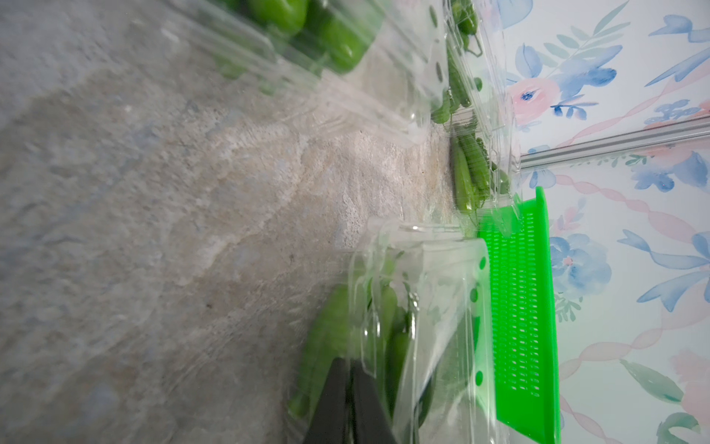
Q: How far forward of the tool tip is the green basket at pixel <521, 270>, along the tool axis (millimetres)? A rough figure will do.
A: 238mm.
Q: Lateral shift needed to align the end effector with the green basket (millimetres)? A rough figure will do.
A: 256mm to the right.
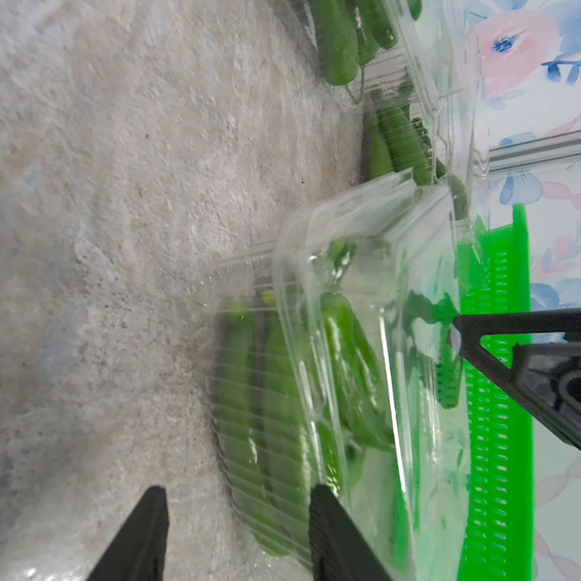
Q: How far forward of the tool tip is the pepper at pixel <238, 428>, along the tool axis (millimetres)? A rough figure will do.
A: 39mm.
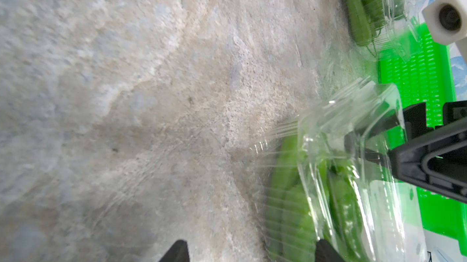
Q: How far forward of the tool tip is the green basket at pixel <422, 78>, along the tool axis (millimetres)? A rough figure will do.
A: 280mm.
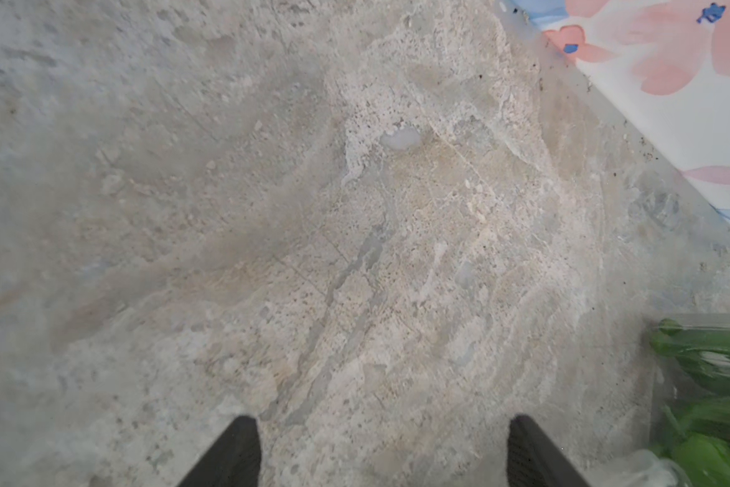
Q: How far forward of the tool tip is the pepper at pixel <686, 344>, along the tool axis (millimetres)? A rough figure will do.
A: 112mm.
